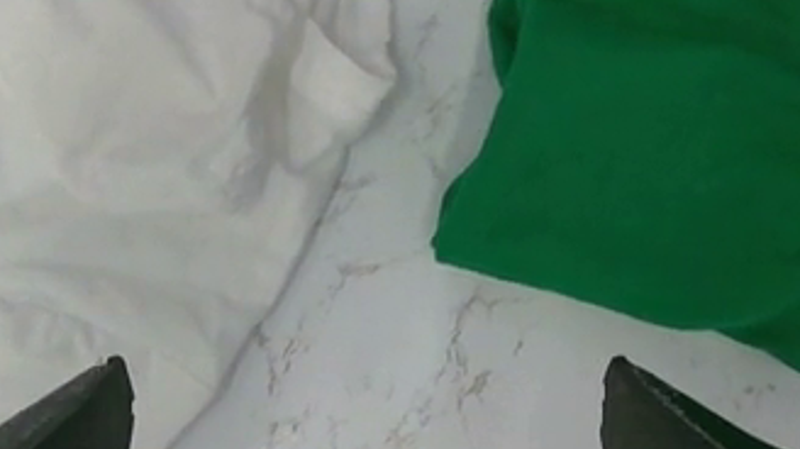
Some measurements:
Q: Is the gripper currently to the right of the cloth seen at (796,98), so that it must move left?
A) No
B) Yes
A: A) No
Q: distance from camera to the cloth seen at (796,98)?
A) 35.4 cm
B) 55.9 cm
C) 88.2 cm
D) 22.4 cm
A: A) 35.4 cm
